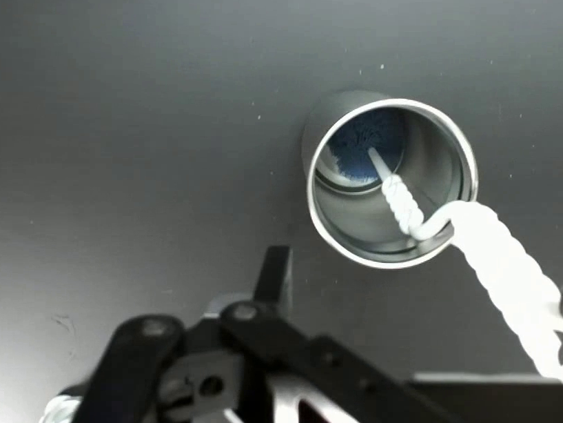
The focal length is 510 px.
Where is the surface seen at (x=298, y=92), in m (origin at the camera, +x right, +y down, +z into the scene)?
(0.016, -0.109, 0.466)

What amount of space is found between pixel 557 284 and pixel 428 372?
161 millimetres

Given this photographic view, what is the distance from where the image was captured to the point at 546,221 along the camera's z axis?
18.88 inches

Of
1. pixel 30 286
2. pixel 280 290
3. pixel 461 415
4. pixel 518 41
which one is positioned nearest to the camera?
pixel 461 415

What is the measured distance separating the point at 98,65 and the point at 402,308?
368mm

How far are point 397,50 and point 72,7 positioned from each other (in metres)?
0.288

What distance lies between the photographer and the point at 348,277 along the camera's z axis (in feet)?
1.649

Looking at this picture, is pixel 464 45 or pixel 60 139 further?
pixel 60 139

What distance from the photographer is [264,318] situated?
4.52 inches

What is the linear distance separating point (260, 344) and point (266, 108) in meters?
0.386

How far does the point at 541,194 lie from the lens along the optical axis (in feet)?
1.554

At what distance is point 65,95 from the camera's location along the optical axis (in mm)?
479

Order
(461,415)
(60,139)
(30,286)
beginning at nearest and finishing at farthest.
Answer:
(461,415) < (60,139) < (30,286)

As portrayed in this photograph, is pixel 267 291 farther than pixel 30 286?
No

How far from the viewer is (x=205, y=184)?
490mm

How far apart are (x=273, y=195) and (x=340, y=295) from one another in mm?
122

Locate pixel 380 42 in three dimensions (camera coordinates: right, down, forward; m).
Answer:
(0.089, -0.153, 0.451)

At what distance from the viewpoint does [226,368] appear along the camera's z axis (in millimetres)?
115

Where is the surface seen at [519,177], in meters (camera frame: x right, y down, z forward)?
(0.232, -0.033, 0.471)

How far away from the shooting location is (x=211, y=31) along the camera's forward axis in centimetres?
45.8

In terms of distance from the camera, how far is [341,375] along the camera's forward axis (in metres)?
0.087

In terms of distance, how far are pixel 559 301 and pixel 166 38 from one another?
15.84 inches

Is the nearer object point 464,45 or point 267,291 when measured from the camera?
point 267,291
